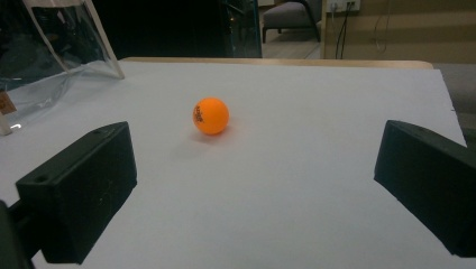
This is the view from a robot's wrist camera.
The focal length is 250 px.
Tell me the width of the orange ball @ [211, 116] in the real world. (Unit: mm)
38
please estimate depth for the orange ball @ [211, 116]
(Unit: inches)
10.0
